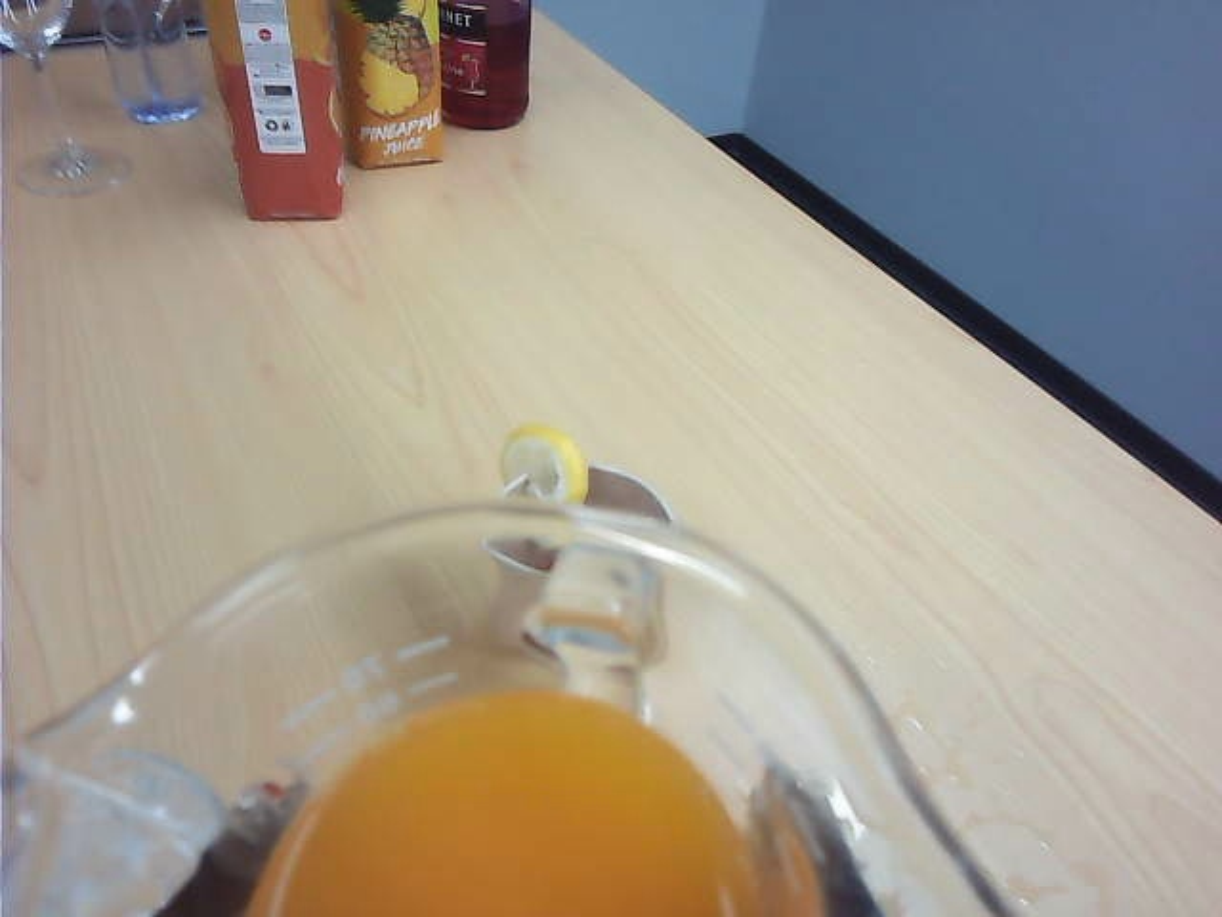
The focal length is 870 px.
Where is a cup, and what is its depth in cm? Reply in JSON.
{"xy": [149, 56], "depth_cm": 70.7}
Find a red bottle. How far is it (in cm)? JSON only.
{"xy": [485, 33], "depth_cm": 73.9}
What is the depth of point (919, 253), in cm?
213.9
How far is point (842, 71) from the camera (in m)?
2.22
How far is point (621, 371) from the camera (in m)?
0.56
